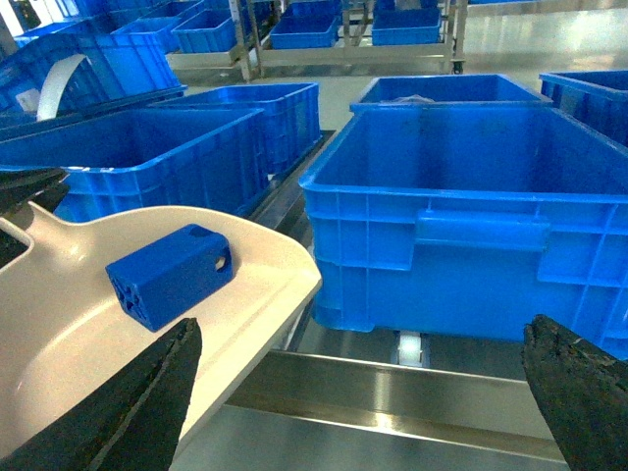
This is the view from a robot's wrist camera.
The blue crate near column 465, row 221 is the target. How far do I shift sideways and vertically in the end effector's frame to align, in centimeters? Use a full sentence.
To center the blue crate near column 465, row 221 on the tool axis, the gripper moves 10.6 centimetres to the right and 7.4 centimetres down.
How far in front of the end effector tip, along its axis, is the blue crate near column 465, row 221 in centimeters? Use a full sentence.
The forward offset of the blue crate near column 465, row 221 from the gripper's fingertips along the gripper's axis is 21.0 centimetres.
